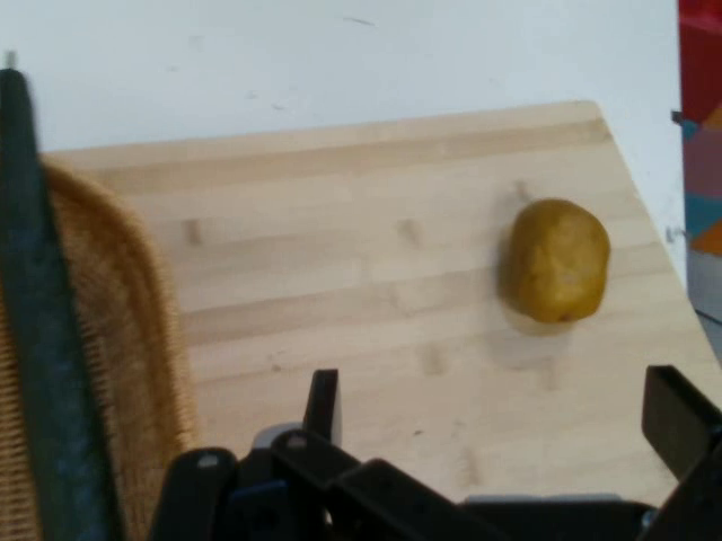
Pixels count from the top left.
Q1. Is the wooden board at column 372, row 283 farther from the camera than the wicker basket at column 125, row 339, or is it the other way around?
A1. Farther: the wooden board

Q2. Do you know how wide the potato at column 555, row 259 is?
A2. Somewhere near 7.9 centimetres.

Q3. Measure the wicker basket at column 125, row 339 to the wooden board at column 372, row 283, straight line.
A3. It comes to 16.7 centimetres.

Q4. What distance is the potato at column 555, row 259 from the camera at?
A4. It's roughly 44.0 centimetres from the lens.

